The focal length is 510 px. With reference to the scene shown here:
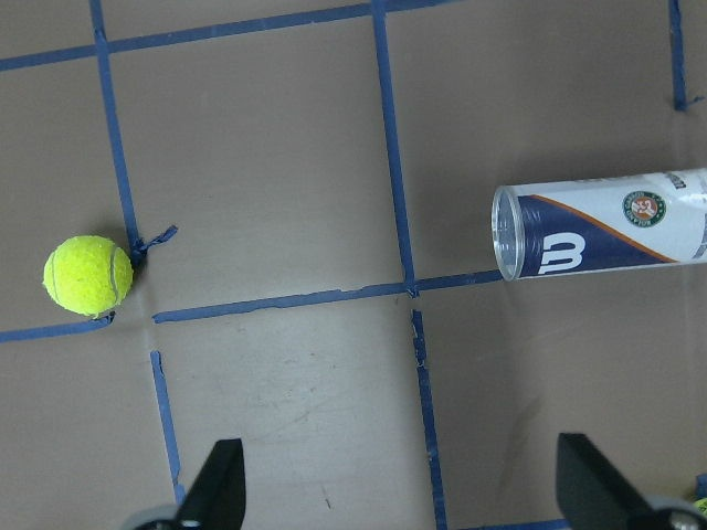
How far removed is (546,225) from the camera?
1.223ft

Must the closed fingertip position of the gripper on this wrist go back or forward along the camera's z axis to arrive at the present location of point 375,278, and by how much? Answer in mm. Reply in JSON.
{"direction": "forward", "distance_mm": 293}

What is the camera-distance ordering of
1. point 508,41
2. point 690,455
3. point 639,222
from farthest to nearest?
point 690,455 → point 508,41 → point 639,222

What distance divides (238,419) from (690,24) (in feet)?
1.706

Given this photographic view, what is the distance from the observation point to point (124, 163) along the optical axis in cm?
44.8

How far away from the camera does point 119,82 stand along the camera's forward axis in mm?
440

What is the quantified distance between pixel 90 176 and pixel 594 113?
0.441 meters

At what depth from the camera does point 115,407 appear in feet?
1.555

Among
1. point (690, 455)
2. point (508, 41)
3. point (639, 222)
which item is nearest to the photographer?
point (639, 222)

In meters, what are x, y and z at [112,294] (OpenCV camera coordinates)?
(-0.200, 0.025, 0.416)

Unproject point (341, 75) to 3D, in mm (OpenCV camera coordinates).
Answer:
(-14, -160, 435)

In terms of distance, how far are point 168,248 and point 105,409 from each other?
0.536ft

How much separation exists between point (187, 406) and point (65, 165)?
24.2 cm

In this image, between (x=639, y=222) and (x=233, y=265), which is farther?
(x=233, y=265)

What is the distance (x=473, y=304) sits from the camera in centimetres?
45.4

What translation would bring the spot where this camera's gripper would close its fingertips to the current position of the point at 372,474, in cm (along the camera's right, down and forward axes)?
(0.2, 13.7, 31.4)

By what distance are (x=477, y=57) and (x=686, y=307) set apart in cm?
28.5

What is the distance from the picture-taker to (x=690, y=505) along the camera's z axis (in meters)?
0.460

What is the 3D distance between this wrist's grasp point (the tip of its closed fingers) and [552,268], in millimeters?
268

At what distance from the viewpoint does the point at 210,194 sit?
44.9 centimetres

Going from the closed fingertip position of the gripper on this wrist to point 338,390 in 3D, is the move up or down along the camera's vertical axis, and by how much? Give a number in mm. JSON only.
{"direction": "down", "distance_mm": 57}

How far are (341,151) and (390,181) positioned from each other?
4.9 centimetres

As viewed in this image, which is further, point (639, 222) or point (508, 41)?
point (508, 41)

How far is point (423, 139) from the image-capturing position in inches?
17.29

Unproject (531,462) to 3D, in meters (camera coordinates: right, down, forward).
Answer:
(0.159, 0.182, 0.469)

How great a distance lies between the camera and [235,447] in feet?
0.460
